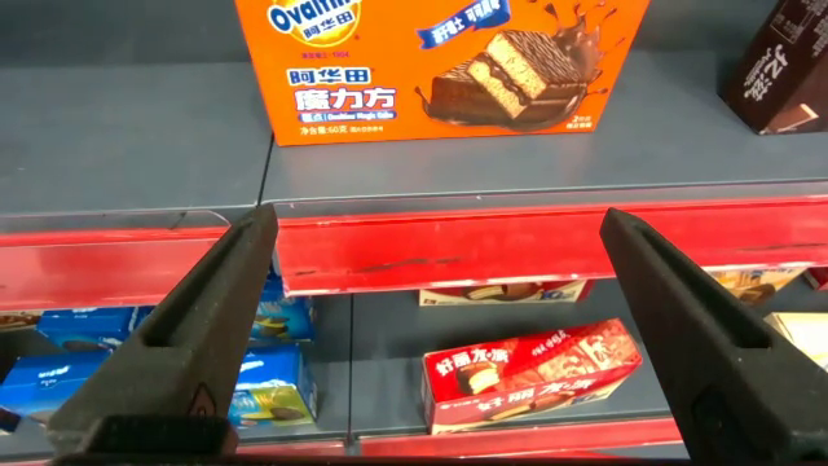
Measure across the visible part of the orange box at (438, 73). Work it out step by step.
Actual size: about 17.3 cm
Edges: (255, 73), (619, 73)
Size in the image = 619 - 255 = 364 px
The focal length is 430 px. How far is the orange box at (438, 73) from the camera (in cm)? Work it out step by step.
Depth = focal length * actual size / size in the image = 430 * 17.3 / 364 = 20.4 cm
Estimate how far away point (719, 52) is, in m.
0.29
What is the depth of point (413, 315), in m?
0.59
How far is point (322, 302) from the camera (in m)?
0.60
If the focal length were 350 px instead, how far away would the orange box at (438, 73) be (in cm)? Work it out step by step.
Depth = focal length * actual size / size in the image = 350 * 17.3 / 364 = 16.6 cm
